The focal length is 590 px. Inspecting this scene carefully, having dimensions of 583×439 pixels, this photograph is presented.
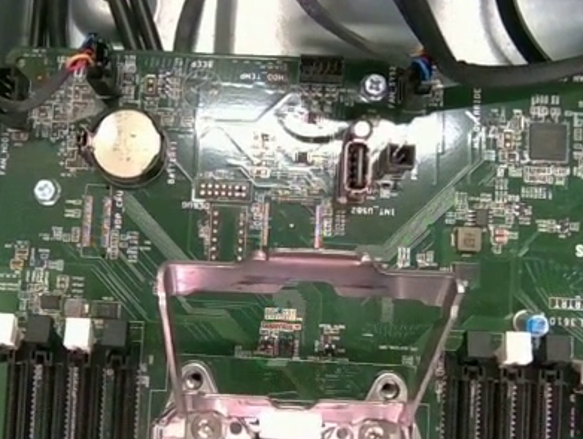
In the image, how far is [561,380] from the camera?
6.32 inches

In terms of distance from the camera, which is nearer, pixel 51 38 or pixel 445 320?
pixel 445 320

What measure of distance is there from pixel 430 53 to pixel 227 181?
0.212 ft

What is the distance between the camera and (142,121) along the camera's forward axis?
0.557 ft

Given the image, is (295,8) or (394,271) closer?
(394,271)

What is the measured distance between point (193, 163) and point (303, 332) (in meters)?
0.059

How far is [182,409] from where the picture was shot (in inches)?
6.27

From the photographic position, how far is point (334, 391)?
0.544ft

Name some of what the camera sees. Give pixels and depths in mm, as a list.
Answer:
- cpu cover [269,274]: 166 mm

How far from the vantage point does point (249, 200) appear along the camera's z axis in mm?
174

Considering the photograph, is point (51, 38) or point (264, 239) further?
point (51, 38)

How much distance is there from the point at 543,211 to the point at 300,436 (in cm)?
9.6

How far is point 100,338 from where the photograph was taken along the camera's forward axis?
6.14 inches

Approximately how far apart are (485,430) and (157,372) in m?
0.094

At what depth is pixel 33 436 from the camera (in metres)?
0.157

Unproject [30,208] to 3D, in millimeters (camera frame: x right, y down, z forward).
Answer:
(-77, -3, 170)

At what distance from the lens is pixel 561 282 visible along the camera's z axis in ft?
0.571

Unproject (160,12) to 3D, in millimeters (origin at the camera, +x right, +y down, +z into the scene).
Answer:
(-43, -68, 199)
